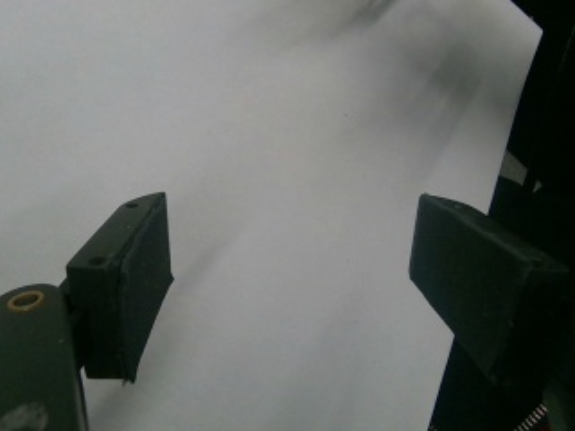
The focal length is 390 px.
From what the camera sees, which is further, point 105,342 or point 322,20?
point 322,20

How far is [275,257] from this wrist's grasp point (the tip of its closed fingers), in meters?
0.064

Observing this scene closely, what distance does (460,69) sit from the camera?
33.8cm

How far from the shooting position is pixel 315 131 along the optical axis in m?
0.223

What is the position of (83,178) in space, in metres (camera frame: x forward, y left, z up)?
(0.149, 0.082, 0.015)

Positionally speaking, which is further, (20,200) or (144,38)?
(144,38)

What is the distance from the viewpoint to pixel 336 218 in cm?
20.3

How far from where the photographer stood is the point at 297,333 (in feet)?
0.542

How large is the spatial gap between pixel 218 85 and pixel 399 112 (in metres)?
0.130

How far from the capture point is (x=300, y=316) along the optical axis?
0.556ft

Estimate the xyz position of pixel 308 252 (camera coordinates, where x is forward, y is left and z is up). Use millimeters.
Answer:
(186, -9, -17)

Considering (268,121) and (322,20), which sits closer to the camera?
(268,121)

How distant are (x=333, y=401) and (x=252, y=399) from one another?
0.036 m

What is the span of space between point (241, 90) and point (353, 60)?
100 millimetres

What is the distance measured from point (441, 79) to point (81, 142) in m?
0.270

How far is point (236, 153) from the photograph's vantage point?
0.624 ft

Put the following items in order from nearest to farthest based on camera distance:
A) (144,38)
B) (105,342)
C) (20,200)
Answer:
(105,342) < (20,200) < (144,38)

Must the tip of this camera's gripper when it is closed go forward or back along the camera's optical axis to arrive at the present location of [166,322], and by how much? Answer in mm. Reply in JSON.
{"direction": "forward", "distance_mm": 29}

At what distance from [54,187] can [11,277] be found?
37 millimetres

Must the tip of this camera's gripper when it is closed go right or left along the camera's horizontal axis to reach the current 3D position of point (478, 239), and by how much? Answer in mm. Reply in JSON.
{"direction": "right", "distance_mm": 41}

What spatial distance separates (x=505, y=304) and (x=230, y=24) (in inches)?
8.42

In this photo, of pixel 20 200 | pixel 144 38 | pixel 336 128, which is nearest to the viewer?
pixel 20 200

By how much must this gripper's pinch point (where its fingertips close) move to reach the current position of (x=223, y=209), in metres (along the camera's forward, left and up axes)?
(0.061, 0.029, 0.009)

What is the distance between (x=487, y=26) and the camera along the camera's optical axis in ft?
1.316

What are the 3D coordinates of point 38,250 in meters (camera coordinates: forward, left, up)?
(0.130, 0.089, -0.013)

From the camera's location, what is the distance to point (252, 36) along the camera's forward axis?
0.234 metres

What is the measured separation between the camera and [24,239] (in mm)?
129
